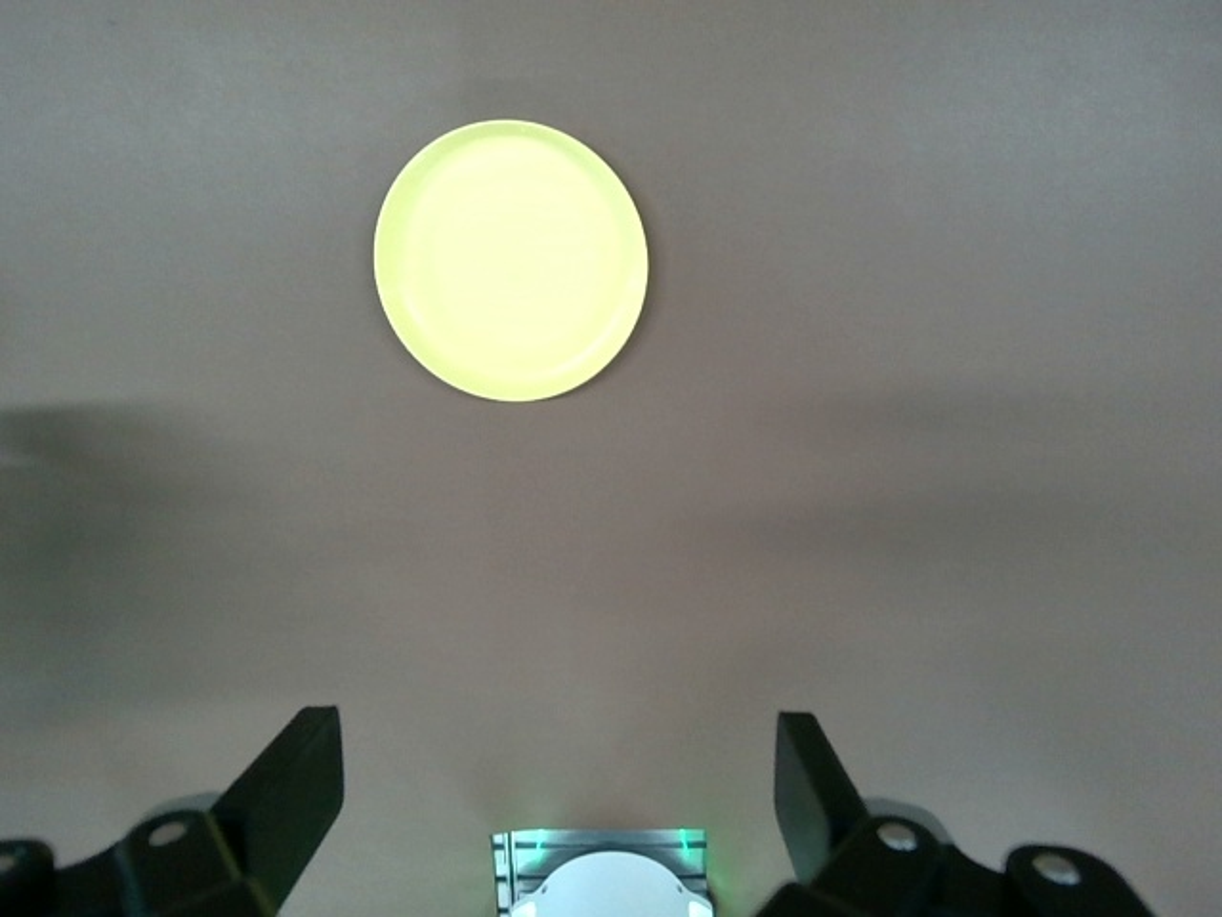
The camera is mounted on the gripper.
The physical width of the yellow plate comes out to 7 in.
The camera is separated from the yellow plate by 20 in.
